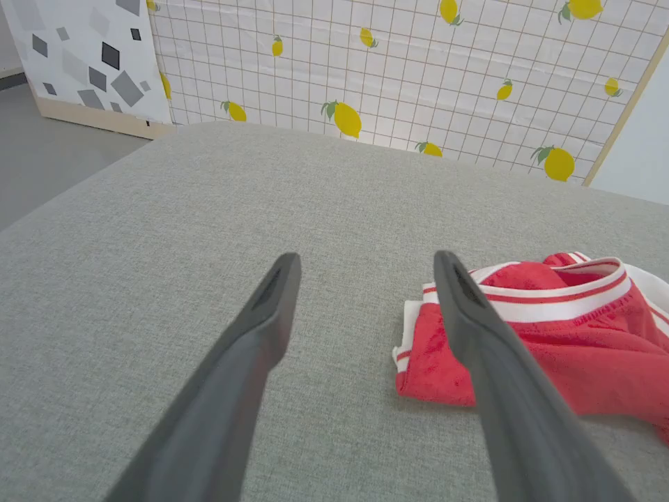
From the camera's viewpoint, the closer of the point at (571, 96) and the point at (296, 413) is the point at (296, 413).
Seen from the camera, the point at (588, 63) lies at a depth of 27.9 in.
The z-distance from the camera to the point at (433, 66) is 31.5 in.
From the camera's viewpoint, the farther of the point at (100, 95) and the point at (446, 371) is the point at (100, 95).
The range from the camera to the point at (59, 29) is 39.0 in.
distance from the point at (571, 96) to the point at (59, 29) is roughly 56.5 in
Measured in 3D, the distance from the point at (100, 95) to the point at (296, 413) is 51.9 in.
